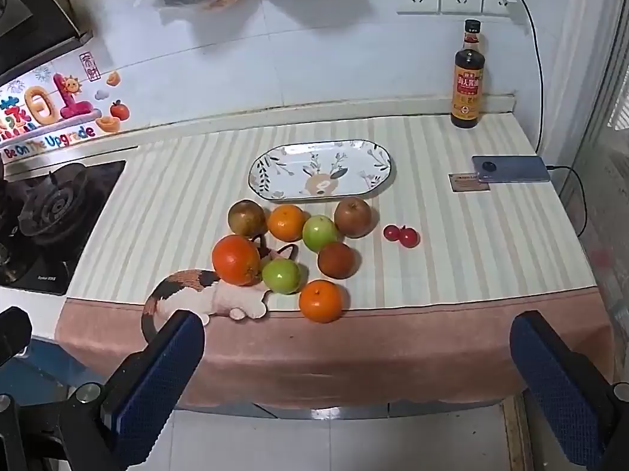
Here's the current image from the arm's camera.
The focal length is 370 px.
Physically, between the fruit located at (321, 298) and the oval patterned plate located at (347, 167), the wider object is the oval patterned plate.
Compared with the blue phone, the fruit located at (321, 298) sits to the left in the photo.
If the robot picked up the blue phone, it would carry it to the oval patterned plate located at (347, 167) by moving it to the left in the frame.
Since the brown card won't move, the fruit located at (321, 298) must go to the right in the image to meet it.
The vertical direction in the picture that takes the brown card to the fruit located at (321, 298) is down.
